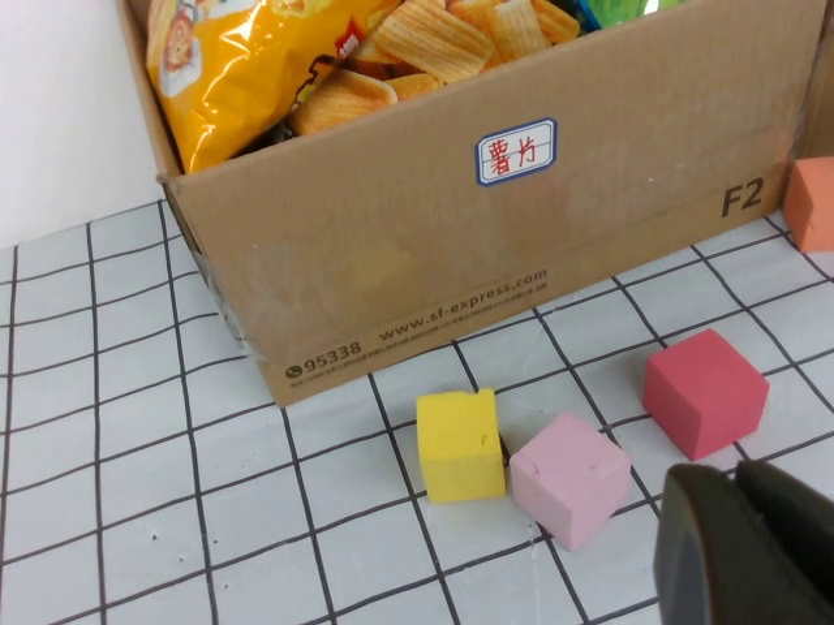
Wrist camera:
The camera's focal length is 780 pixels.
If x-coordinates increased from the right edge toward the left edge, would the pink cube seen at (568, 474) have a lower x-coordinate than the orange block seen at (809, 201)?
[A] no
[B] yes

A

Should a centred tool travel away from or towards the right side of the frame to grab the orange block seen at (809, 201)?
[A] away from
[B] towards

B

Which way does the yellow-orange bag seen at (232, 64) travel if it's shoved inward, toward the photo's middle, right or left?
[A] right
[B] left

A

